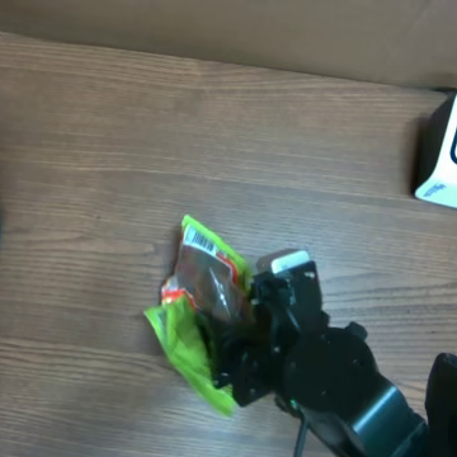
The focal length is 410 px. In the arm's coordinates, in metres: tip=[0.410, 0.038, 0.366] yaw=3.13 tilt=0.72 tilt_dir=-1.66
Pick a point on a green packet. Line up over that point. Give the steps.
Green packet: pixel (211, 268)
Where the gripper would land: (180, 348)
Gap right in the image ≈ 0.030 m
Gap up in the image ≈ 0.082 m
Image right, in the arm's axes = (cos(yaw), sin(yaw)) = (cos(3.13), sin(3.13)) = (-1.000, 0.012)
Image up, in the arm's axes = (-sin(yaw), cos(yaw)) = (-0.012, -1.000)
Move = gap right × image right + gap up × image up = 0.030 × (-1.000, 0.012) + 0.082 × (-0.012, -1.000) = (-0.031, -0.082) m
Target = tip + move = (0.410, 0.038) + (-0.031, -0.082) = (0.379, -0.044) m
Distance to move = √((-0.031)² + (-0.082)²) = 0.088 m
Lined up before moving (within 0.02 m)? 0.088 ≥ 0.02, so no
